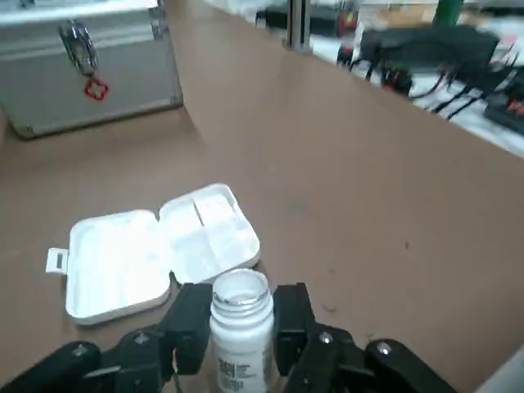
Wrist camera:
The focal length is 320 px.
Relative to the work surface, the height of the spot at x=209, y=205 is 1.7 cm.
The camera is 23.0 cm above the work surface.
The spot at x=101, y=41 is 11.8 cm above the work surface.
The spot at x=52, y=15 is 15.4 cm above the work surface.
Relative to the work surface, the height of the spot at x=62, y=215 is 0.0 cm.
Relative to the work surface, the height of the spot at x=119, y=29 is 12.9 cm.
